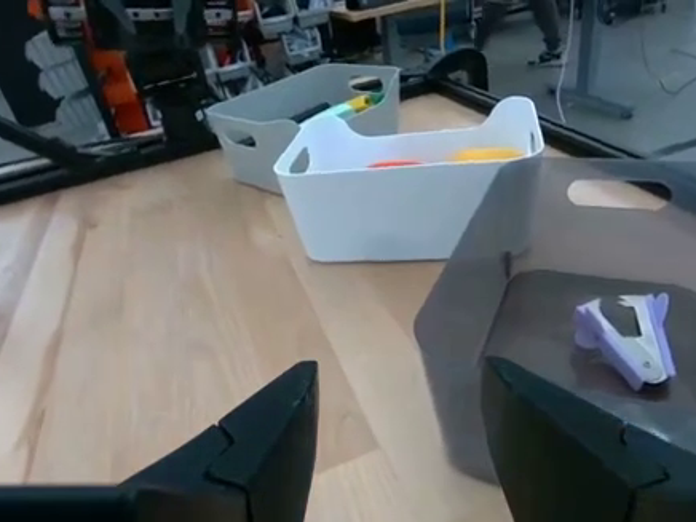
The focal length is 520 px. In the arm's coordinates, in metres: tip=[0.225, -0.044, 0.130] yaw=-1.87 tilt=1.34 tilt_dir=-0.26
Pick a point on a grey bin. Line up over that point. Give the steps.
Grey bin: pixel (549, 254)
Spot straight below the gripper: below the image
Offset right in the image ≈ 0.108 m
Offset up in the image ≈ 0.228 m
Image right, in the arm's axes = (cos(yaw), sin(yaw)) = (cos(-1.87), sin(-1.87)) = (-0.295, -0.956)
Image up, in the arm's axes = (-sin(yaw), cos(yaw)) = (0.956, -0.295)
Move = offset right × image right + offset up × image up = 0.108 × (-0.295, -0.956) + 0.228 × (0.956, -0.295) = (0.186, -0.171) m
Goal = tip + move = (0.225, -0.044) + (0.186, -0.171) = (0.411, -0.215) m
Distance to move = √(0.186² + (-0.171)²) = 0.253 m
Already lined up (within 0.02 m)? 0.253 ≥ 0.02, so no
